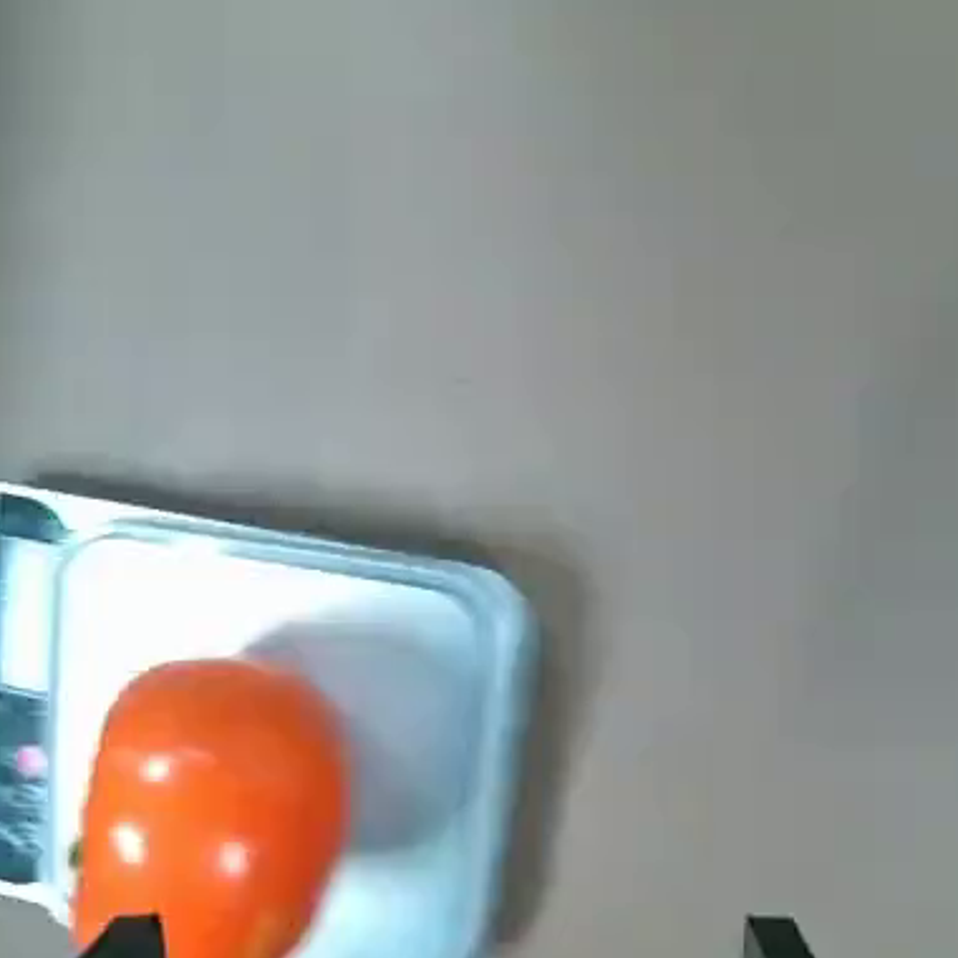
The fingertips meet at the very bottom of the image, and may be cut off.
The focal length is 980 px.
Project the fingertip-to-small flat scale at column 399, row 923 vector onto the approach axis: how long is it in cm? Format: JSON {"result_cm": 14.5}
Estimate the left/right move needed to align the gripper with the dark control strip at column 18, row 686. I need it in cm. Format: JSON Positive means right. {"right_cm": -15.9}
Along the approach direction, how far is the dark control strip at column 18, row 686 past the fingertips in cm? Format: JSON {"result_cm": 17.2}
